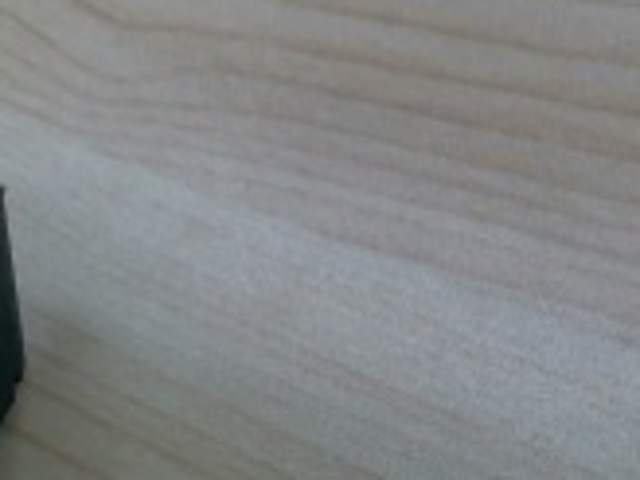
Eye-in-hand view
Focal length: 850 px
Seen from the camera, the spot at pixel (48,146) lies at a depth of 4.4 inches.
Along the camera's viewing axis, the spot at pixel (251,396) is 3.9 inches out.
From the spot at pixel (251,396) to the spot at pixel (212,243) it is 0.8 inches.
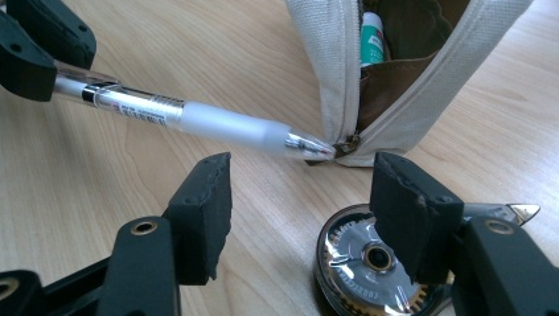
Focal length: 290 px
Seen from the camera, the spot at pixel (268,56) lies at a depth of 9.5 inches.
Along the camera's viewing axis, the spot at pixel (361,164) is 6.0 inches out.
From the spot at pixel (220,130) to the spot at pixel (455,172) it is 5.1 inches.
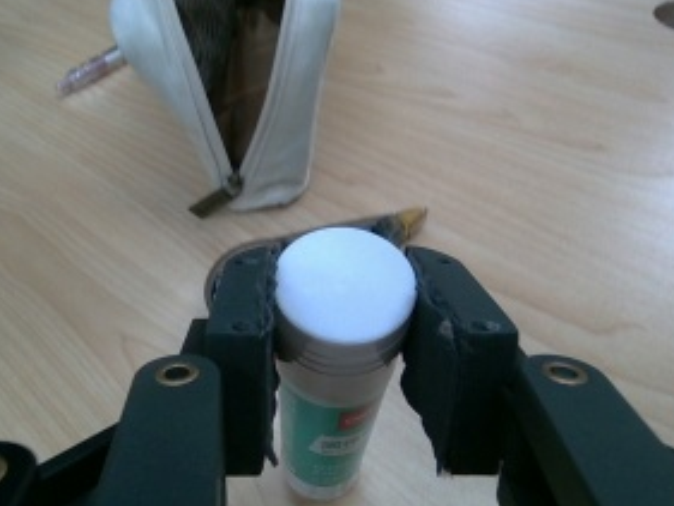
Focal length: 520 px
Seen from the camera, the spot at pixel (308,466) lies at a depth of 5.5 inches.
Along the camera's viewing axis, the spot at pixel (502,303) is 8.4 inches out.
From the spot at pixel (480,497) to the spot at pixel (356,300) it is 4.4 inches.
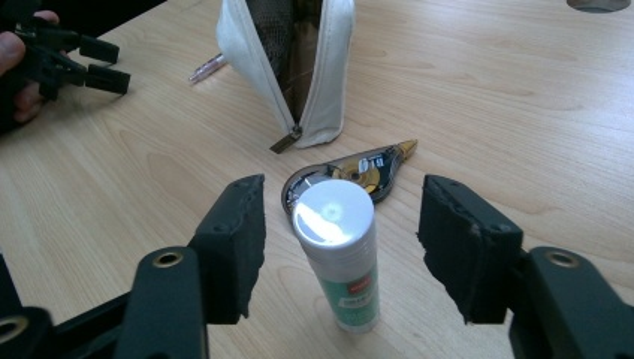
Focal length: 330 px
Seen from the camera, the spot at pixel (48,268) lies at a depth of 9.0 inches.
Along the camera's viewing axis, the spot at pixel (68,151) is 12.4 inches out.
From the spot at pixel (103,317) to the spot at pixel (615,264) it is 8.6 inches.
